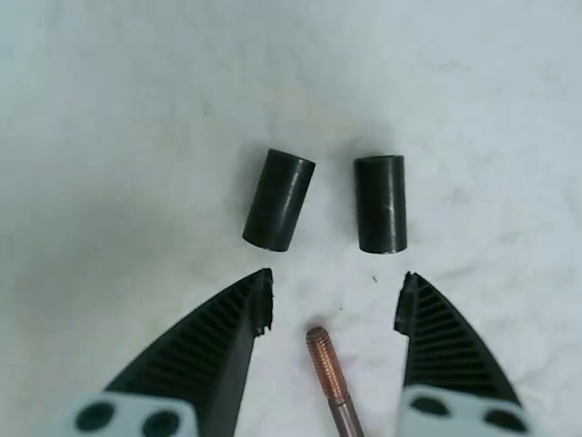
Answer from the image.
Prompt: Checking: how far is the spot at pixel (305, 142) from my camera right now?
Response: 15.9cm

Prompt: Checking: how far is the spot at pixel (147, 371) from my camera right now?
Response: 8.9cm

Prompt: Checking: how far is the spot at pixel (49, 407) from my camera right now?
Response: 17.2cm

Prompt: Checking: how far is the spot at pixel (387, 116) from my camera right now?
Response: 15.9cm

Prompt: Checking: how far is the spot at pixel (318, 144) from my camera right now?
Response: 15.9cm

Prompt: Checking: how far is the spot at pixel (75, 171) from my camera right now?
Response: 15.5cm

